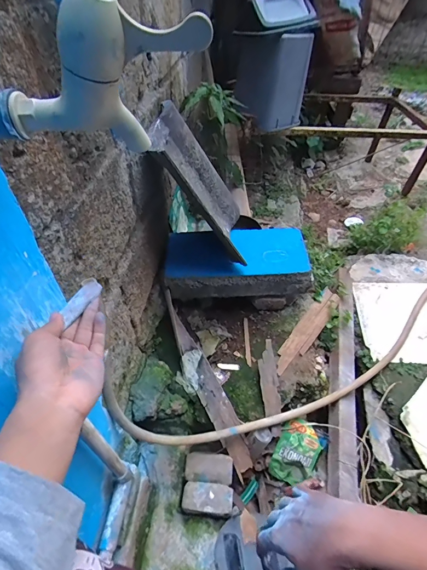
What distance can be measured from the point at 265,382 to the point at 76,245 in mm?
546

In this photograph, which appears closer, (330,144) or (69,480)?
(69,480)

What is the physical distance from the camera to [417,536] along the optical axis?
0.885 ft

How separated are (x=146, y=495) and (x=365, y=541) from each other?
491mm

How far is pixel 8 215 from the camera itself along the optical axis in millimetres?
294

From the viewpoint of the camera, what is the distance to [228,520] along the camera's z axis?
673 mm

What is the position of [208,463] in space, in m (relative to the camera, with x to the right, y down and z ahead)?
(-0.010, 0.393, 0.720)

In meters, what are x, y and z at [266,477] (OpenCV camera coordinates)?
(0.129, 0.470, 0.799)

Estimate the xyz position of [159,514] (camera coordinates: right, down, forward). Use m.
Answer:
(-0.111, 0.473, 0.675)

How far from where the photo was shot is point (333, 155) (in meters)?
1.749

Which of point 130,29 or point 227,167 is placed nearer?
point 130,29

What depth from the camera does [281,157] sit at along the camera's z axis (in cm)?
150.6

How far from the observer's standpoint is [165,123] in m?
0.742

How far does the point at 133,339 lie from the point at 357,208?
3.596 feet

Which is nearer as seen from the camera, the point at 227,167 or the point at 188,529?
the point at 188,529

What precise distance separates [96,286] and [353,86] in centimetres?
169.6

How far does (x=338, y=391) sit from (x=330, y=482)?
0.200 m

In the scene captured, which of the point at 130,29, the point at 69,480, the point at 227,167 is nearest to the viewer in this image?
the point at 130,29

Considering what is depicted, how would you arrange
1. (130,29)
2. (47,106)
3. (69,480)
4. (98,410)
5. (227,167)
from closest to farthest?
(130,29) < (47,106) < (69,480) < (98,410) < (227,167)

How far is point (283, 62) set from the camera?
993 mm

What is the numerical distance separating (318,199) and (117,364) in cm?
115.3

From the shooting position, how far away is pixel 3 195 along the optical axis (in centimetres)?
28.7

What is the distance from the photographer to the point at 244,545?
0.632 metres
